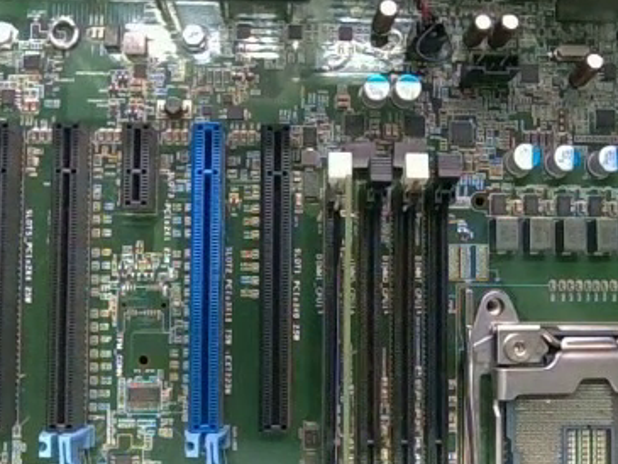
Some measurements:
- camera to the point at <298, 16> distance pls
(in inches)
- 8.4 inches
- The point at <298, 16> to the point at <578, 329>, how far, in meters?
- 0.130 meters
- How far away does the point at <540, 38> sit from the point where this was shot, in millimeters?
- 216 millimeters
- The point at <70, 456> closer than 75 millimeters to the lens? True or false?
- false
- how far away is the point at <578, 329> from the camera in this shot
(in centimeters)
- 20.1 centimeters
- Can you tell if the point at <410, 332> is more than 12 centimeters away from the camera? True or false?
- true
